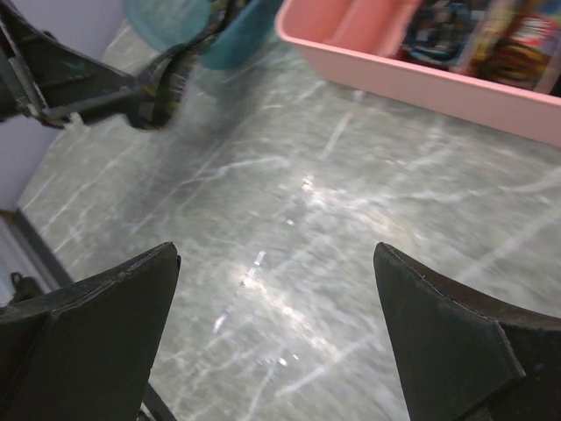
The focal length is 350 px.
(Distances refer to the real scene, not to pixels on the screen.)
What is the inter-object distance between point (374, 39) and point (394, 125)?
0.316ft

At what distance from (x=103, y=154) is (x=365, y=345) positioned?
1.607ft

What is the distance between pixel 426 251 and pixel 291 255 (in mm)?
135

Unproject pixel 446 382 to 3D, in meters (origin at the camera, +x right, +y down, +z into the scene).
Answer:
(0.039, 0.042, 0.082)

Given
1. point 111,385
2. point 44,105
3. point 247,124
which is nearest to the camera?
point 111,385

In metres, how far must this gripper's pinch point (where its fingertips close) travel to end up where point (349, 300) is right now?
0.20

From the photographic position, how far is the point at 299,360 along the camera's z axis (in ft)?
1.11

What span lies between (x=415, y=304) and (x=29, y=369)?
9.6 centimetres

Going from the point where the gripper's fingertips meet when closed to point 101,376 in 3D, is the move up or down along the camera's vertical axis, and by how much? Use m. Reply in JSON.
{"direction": "down", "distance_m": 0.026}

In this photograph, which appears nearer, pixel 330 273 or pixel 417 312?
pixel 417 312

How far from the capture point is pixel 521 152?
0.30 metres

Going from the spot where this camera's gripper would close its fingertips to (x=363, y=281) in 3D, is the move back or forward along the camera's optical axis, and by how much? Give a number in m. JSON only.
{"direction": "forward", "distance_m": 0.181}

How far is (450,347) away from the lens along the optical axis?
0.08m

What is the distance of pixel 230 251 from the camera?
40.4 cm

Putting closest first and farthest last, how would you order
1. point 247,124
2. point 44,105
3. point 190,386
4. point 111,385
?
point 111,385, point 44,105, point 190,386, point 247,124

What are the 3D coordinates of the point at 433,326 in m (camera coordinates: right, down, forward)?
(0.039, 0.031, 0.091)

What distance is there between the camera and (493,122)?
11.68 inches

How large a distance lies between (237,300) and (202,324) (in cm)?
5.3

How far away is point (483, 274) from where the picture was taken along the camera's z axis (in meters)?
0.29

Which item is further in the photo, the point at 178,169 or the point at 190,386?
the point at 178,169

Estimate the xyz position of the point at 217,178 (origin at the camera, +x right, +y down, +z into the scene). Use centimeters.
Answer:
(-8.8, -3.8, 43.9)

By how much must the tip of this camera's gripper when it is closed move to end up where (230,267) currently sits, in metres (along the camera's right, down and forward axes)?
(-0.059, 0.049, 0.249)

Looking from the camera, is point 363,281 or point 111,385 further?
point 363,281

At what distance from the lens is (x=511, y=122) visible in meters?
0.28

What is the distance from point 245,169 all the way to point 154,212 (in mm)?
151

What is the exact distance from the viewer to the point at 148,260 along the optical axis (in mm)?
119

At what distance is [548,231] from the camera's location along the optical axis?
276 millimetres
